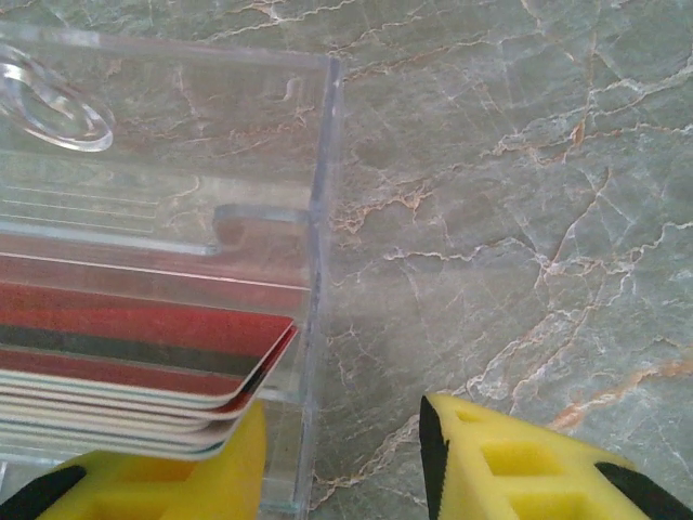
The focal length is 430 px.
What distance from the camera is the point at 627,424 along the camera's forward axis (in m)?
0.14

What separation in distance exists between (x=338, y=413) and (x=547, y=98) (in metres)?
0.14

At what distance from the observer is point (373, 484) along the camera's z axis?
0.14 metres

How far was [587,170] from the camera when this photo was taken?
0.16 m

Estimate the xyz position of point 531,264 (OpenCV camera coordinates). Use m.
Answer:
(0.067, 0.001, 0.151)

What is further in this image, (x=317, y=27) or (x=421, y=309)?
(x=317, y=27)

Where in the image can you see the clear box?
(217, 108)

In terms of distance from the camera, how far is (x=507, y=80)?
0.540 feet

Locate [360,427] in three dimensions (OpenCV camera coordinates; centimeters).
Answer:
(0.6, 5.5, 14.1)

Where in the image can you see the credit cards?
[131, 336]

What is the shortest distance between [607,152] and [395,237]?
87 millimetres

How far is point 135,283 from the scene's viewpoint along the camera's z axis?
0.15 meters

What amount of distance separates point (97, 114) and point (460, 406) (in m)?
0.16

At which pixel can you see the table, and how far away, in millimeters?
(520,163), 158 millimeters

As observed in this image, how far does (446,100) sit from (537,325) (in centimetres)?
9.0

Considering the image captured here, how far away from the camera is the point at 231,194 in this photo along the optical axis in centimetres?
15.7

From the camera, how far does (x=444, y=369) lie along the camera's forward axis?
144 millimetres

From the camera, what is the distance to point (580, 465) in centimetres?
6.2
